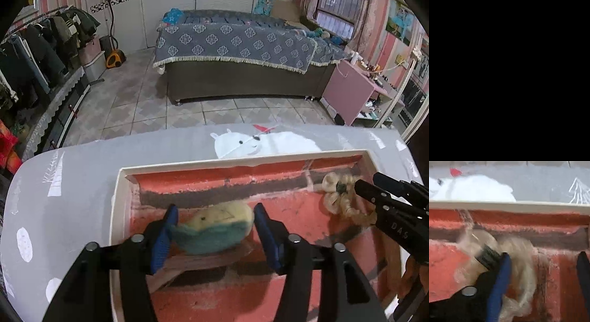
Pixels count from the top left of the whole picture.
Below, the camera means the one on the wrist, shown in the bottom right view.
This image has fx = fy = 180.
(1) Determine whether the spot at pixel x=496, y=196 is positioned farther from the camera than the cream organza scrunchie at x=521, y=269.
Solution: Yes.
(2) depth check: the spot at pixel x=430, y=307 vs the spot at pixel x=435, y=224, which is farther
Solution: The spot at pixel x=435, y=224.
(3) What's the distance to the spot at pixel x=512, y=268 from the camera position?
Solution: Approximately 133 millimeters.
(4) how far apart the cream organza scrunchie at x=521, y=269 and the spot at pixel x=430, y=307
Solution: Approximately 70 millimeters.
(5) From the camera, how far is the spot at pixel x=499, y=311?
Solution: Approximately 92 millimeters.
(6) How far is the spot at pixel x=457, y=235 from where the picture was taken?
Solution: Approximately 183 millimeters.
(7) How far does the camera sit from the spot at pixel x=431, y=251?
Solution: Approximately 181 millimeters.
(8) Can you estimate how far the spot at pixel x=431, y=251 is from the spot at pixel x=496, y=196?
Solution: Approximately 93 millimeters.
